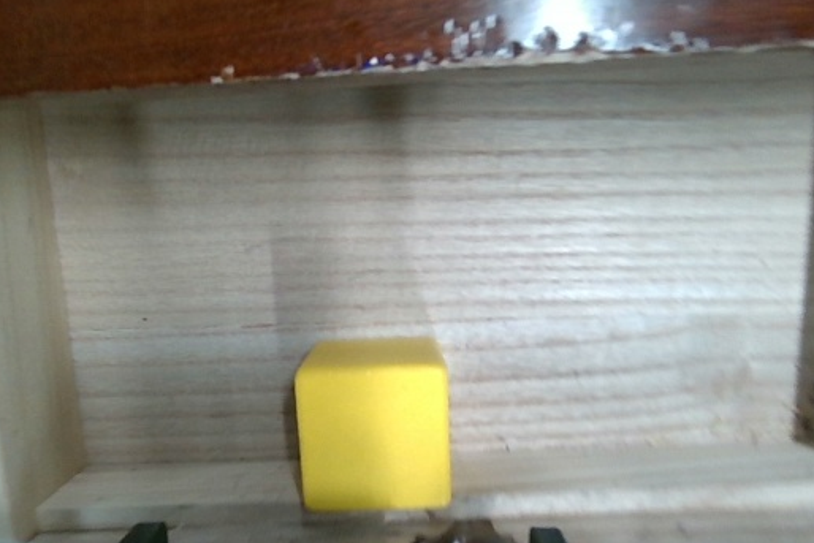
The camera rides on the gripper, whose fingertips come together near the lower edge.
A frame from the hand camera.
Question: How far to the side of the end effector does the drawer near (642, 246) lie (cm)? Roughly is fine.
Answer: right by 11 centimetres

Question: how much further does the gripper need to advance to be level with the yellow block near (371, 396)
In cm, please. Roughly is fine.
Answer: 4 centimetres

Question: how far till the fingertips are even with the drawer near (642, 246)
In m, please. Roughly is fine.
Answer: 0.08 metres

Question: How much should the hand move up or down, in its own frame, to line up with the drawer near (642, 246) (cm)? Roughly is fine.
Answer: up by 8 centimetres

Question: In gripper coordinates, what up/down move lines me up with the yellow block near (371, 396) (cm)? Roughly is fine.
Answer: up by 3 centimetres

